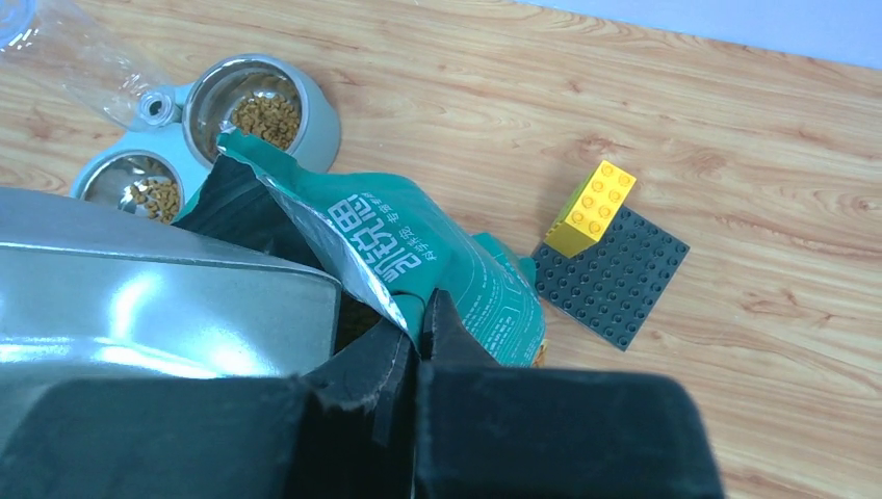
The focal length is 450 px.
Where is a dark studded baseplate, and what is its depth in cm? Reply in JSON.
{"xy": [604, 285], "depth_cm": 45.4}
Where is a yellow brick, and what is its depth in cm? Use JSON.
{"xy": [586, 215], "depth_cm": 36.6}
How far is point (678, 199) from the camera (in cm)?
47.1
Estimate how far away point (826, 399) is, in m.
0.434
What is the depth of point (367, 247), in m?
0.135
